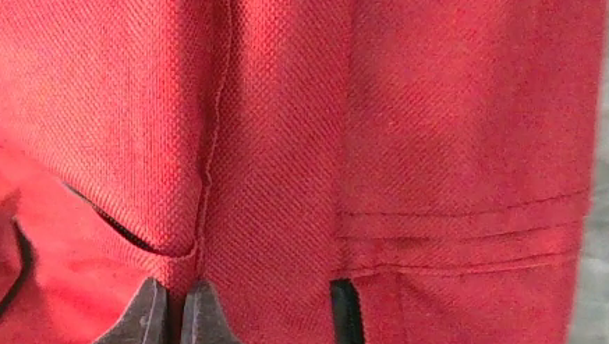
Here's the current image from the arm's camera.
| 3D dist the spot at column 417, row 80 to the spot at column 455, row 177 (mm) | 28 |
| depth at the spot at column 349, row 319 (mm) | 157 |
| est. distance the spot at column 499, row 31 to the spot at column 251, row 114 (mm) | 66 |
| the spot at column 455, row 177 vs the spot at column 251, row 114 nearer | spot at column 251, row 114 |
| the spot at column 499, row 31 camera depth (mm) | 160 |
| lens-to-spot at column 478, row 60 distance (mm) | 160 |
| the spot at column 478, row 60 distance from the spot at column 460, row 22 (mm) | 10 |
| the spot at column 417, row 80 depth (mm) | 159 |
